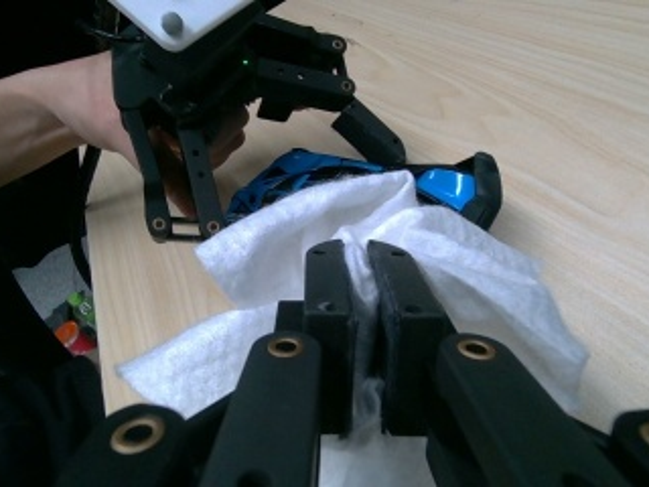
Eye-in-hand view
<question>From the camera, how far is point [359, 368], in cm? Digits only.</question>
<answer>8.7</answer>
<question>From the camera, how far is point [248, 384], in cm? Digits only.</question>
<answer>6.0</answer>
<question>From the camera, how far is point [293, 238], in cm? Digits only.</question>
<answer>13.1</answer>
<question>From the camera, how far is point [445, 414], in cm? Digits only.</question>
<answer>6.8</answer>
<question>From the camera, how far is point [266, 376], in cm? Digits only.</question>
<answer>6.1</answer>
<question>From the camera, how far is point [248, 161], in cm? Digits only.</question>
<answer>30.9</answer>
